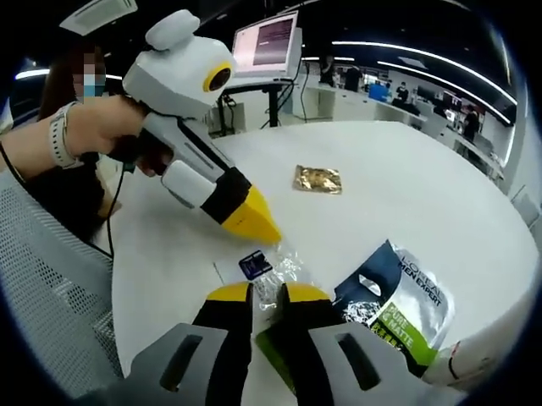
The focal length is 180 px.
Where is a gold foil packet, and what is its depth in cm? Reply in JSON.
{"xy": [311, 179], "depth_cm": 24.0}
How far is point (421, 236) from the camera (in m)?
0.151
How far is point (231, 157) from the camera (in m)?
0.302
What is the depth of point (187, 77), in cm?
8.4
